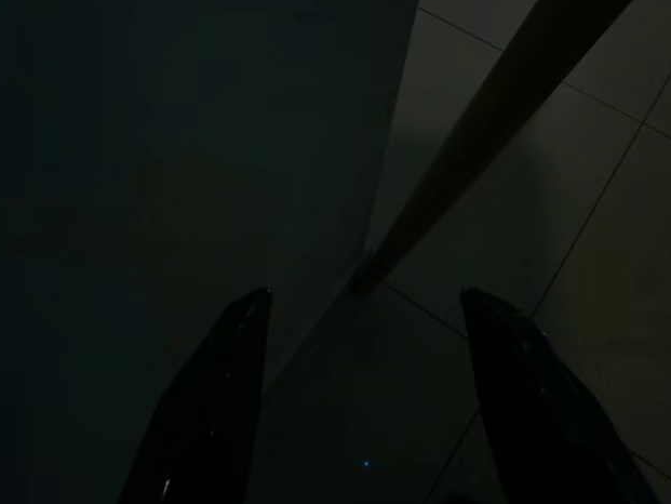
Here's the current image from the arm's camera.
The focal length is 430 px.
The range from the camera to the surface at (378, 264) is 603mm.
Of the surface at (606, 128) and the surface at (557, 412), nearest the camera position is the surface at (557, 412).
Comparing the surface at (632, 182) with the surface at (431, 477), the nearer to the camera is the surface at (431, 477).
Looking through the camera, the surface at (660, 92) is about 834mm away.
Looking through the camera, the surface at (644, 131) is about 806mm away.
